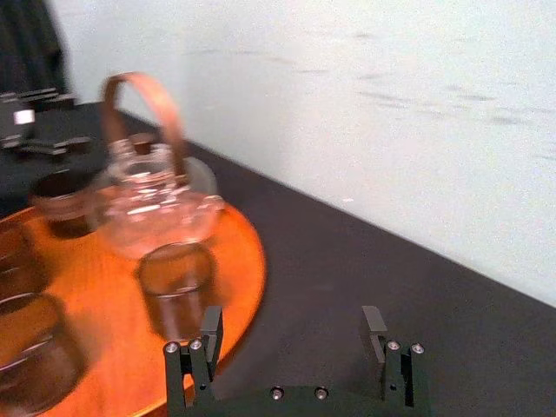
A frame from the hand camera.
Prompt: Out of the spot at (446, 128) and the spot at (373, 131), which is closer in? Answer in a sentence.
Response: Between the spot at (446, 128) and the spot at (373, 131), the lens is nearest to the spot at (446, 128).

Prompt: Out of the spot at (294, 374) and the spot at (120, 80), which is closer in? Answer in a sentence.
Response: Between the spot at (294, 374) and the spot at (120, 80), the lens is nearest to the spot at (294, 374).

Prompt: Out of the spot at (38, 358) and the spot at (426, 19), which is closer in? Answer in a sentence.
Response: Between the spot at (38, 358) and the spot at (426, 19), the lens is nearest to the spot at (38, 358).

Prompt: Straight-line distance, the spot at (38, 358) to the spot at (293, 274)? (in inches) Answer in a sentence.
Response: A string stretched from the spot at (38, 358) to the spot at (293, 274) would measure 9in.

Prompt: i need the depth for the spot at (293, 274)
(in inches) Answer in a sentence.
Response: The spot at (293, 274) has a depth from the camera of 15in.

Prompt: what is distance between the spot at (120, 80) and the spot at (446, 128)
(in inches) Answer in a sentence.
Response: The segment joining the spot at (120, 80) and the spot at (446, 128) has a length of 13in.

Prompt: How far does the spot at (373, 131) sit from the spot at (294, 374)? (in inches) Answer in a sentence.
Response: The direct distance between the spot at (294, 374) and the spot at (373, 131) works out to 11in.

